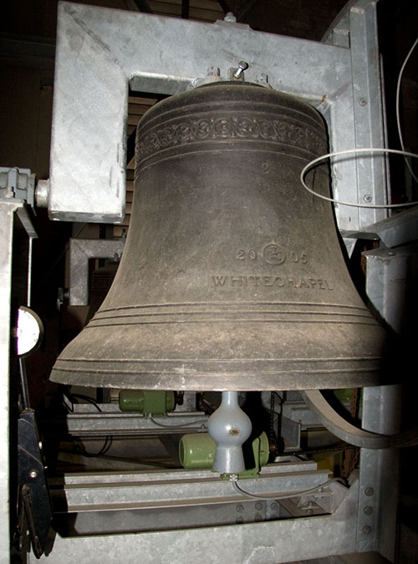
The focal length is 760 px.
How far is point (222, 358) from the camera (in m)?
1.29
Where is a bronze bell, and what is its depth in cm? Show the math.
Location: (227, 257)
Endpoints: (217, 388), (245, 84)
Size in the image = sqrt((245 - 217)^2 + (388 - 84)^2) = 305 px
Physical size ≈ 59.0 cm
Depth = focal length * physical size / size in the image = 760 * 59.0 / 305 = 147.0 cm
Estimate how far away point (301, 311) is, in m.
1.41
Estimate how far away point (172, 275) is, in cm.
145.9
